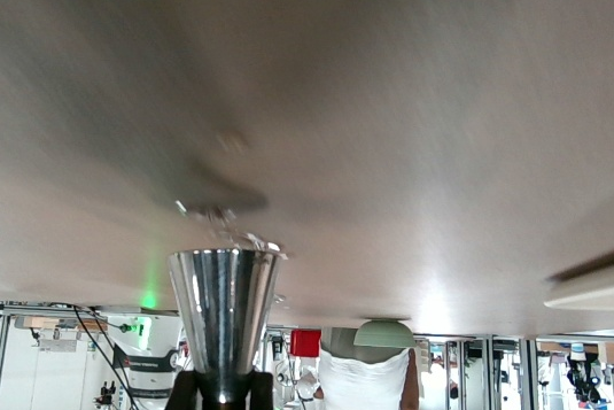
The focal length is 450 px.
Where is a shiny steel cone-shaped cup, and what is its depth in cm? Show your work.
Position in the image: (223, 286)
Endpoints: (224, 249), (224, 402)
Size in the image = 402 - 249 = 153 px
Actual size ~ 4.8 cm
Depth = focal length * actual size / size in the image = 450 * 4.8 / 153 = 14.1 cm
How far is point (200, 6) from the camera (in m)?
0.063
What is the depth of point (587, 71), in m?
0.073
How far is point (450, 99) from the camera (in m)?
0.084
